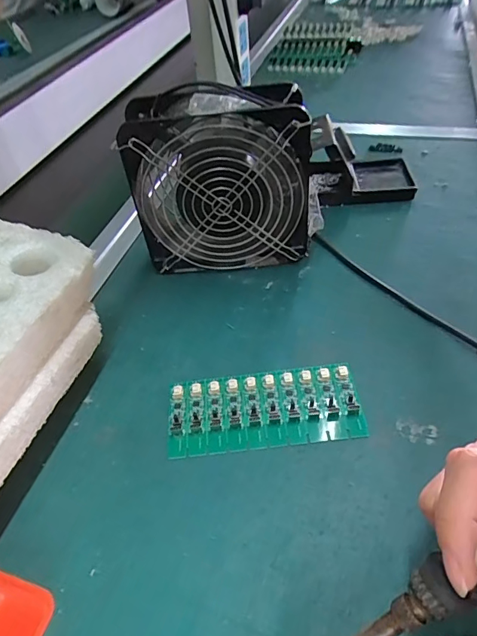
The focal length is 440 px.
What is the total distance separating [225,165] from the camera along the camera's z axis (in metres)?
0.35

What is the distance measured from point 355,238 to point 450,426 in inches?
8.52

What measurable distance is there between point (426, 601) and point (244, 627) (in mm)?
106

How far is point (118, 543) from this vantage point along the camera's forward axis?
271mm

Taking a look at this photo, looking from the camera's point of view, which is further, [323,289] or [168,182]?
[323,289]

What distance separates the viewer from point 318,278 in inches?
16.46

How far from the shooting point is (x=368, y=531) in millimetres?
264

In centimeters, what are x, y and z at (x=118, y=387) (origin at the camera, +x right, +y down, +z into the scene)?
(-9.6, 5.5, 35.2)

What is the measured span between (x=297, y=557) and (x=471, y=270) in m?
0.30

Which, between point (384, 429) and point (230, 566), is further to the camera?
point (384, 429)

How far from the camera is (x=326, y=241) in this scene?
17.51 inches

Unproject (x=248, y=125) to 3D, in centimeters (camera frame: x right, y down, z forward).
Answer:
(0.7, -14.5, 33.4)

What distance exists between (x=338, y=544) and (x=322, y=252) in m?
0.27

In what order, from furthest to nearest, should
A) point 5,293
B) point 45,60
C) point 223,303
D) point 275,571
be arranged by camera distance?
point 45,60 → point 223,303 → point 5,293 → point 275,571

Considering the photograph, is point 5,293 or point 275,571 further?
point 5,293

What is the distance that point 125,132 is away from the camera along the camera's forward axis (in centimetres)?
33.6

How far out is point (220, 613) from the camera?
24.1cm

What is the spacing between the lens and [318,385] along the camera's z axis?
1.094ft

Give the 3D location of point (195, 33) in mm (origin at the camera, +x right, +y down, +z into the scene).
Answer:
(-54, -356, 555)

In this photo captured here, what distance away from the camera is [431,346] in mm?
349

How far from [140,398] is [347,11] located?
3.580 feet

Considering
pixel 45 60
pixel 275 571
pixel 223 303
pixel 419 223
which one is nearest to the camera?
pixel 275 571

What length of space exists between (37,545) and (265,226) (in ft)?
0.97
